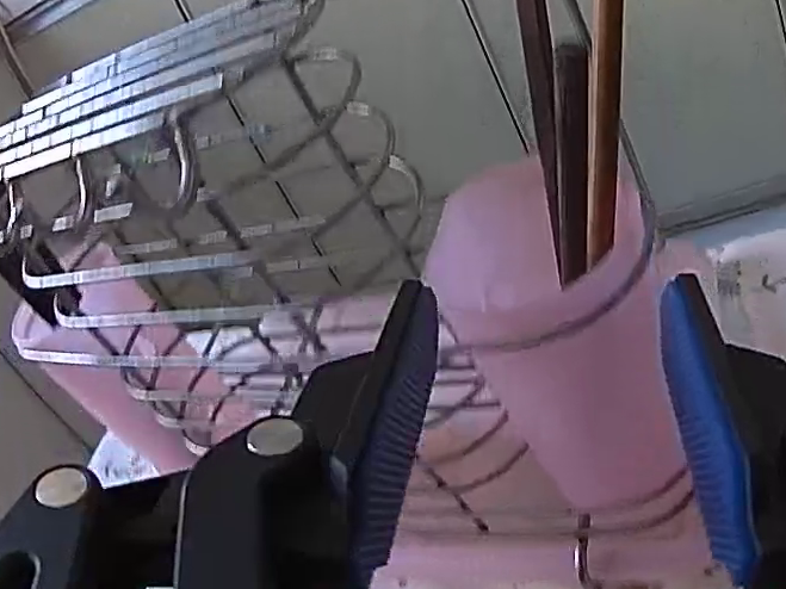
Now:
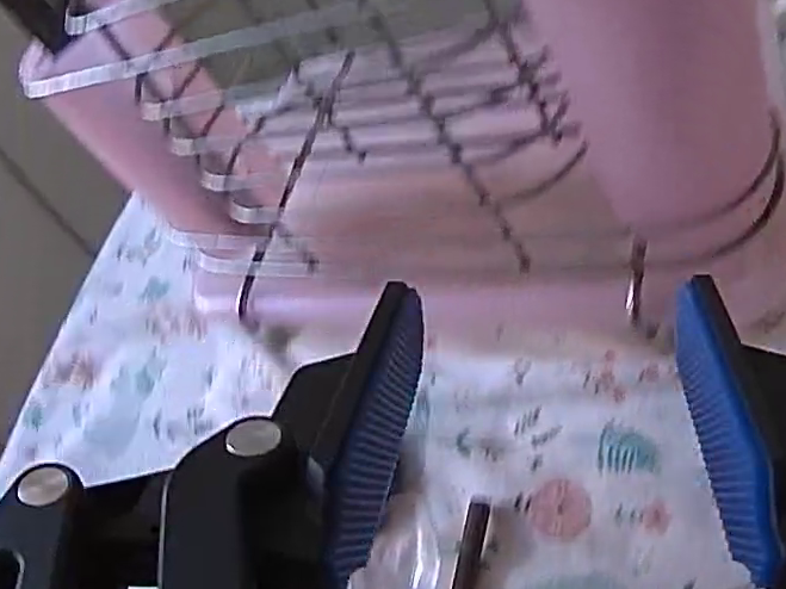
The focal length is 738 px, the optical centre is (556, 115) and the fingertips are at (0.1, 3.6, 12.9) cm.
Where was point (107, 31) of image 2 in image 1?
[96, 331]
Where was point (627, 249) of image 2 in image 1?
[573, 521]
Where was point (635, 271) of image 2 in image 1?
[579, 538]
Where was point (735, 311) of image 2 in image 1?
[671, 570]
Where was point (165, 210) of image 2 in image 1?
[149, 451]
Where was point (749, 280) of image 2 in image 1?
[683, 540]
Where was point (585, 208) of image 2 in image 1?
[530, 492]
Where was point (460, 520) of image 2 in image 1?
out of view
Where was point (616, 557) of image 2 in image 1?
out of view
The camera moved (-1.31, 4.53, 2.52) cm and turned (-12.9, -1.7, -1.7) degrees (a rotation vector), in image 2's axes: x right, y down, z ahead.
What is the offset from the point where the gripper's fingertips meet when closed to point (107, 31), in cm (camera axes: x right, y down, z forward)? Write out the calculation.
In image 1: (96, 331)
Lens distortion: too large to triangulate
Estimated depth ≈ 23.5 cm
Right of the camera ≈ -16.6 cm
Down from the camera ≈ -3.1 cm
From the fingertips = (right, down, depth) - fingertips = (-16.6, -3.1, 23.5) - (0.1, 3.6, 12.9) = (-16.7, -6.7, 10.6) cm
If I closed now, would that point be between the fingertips? no
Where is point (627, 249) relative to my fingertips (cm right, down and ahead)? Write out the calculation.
In image 1: (573, 521)
Lens distortion: too large to triangulate
Estimated depth ≈ 24.5 cm
Right of the camera = (x - centre x) · depth / focal length = (627 - 556) · 24.5 / 738 = 2.4 cm
Down from the camera = (y - centre y) · depth / focal length = (249 - 115) · 24.5 / 738 = 4.4 cm
From the fingertips = (right, down, depth) - fingertips = (2.4, 4.4, 24.5) - (0.1, 3.6, 12.9) = (2.3, 0.8, 11.6) cm
If I closed now, would that point be between the fingertips? no
